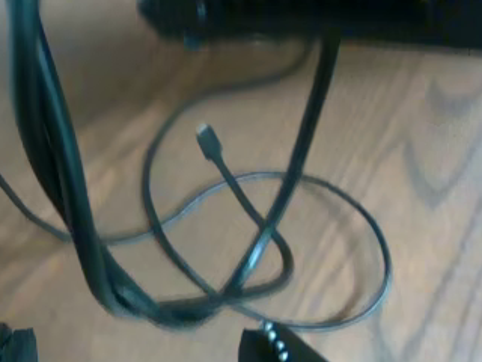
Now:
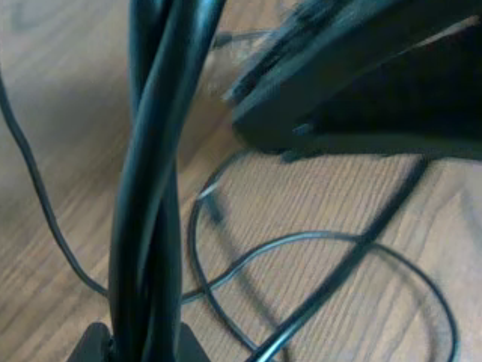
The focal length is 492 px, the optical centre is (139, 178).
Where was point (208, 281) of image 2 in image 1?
[160, 219]
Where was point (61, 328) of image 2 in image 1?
[17, 259]
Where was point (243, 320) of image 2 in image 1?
[191, 255]
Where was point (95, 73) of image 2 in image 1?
[59, 14]
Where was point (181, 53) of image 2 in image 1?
moved
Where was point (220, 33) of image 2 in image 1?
out of view
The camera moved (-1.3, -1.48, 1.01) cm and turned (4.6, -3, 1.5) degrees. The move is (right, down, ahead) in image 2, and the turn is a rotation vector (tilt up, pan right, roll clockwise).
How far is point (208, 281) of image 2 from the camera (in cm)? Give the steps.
In image 1: (160, 219)
Lens distortion: small
Corrected for the turn = (160, 219) rotated by (-4.6, 3, -1.5) degrees = (188, 258)
Disparity in y = 258 - 281 = -23 px
Pixels from centre = 258 - 178 = 80 px
Depth = (focal length × move down - pixels from centre × move ahead) / disparity = (492 × (-1.48) - 80 × 1.01) / (-23) = (-728.16 - 80.8) / (-23) = -808.96 / (-23) = 35.2 cm
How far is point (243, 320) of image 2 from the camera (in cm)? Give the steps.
In image 1: (191, 255)
Lens distortion: small
Corrected for the turn = (191, 255) rotated by (-4.6, 3, -1.5) degrees = (221, 295)
Disparity in y = 295 - 320 = -25 px
Pixels from centre = 295 - 178 = 117 px
Depth = (focal length × move down - pixels from centre × move ahead) / disparity = (492 × (-1.48) - 117 × 1.01) / (-25) = (-728.16 - 118.17) / (-25) = -846.33 / (-25) = 33.9 cm
